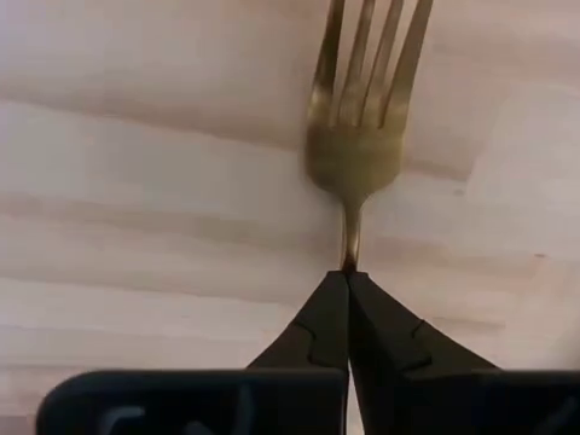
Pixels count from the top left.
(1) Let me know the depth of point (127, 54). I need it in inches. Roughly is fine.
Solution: Somewhere near 4 inches.
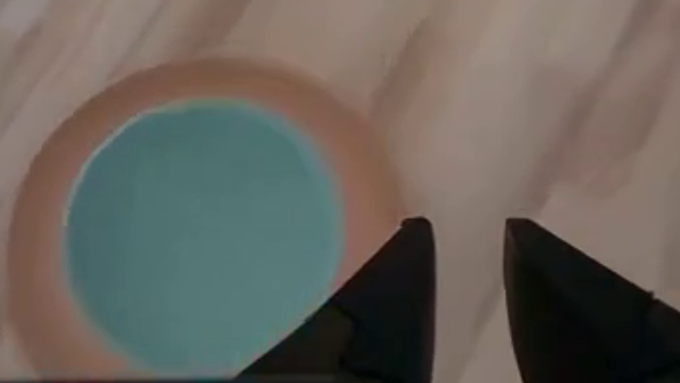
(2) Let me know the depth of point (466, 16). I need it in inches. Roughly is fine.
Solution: Somewhere near 18 inches.
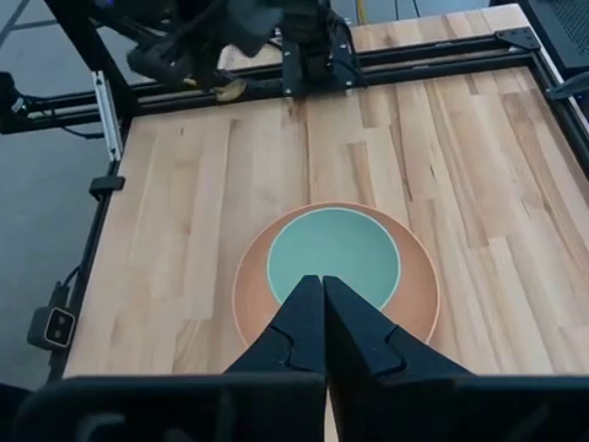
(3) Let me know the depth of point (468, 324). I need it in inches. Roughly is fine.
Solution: Somewhere near 19 inches.
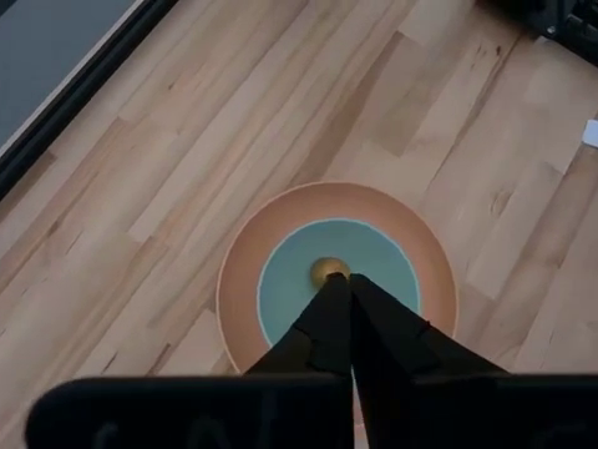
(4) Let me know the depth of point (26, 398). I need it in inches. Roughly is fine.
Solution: Somewhere near 16 inches.
